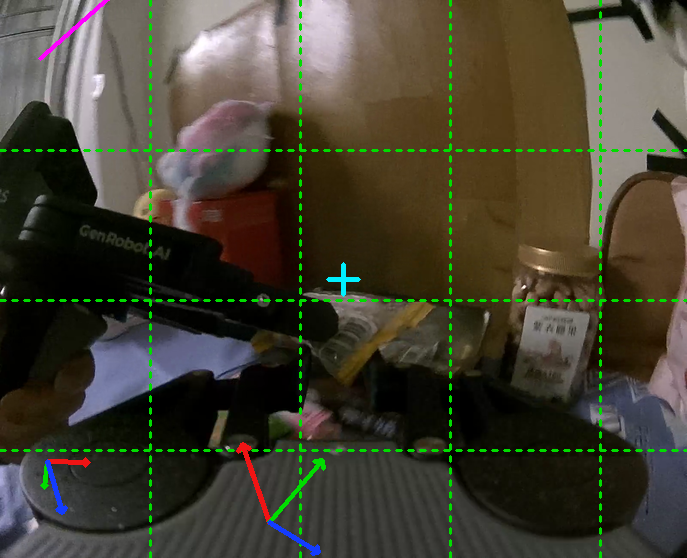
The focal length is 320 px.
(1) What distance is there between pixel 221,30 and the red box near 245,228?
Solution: approx. 38.7 cm
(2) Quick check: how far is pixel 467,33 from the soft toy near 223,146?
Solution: approx. 31.2 cm
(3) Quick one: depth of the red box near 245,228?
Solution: approx. 40.5 cm
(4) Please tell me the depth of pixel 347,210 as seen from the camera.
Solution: approx. 41.2 cm
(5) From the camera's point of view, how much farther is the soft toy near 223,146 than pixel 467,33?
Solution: approx. 11.0 cm
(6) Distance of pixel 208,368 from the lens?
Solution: approx. 34.1 cm
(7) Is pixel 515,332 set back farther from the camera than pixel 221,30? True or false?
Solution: false
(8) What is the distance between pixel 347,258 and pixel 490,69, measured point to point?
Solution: approx. 30.0 cm
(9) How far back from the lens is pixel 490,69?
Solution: approx. 25.1 cm
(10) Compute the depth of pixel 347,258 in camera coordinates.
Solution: approx. 43.6 cm
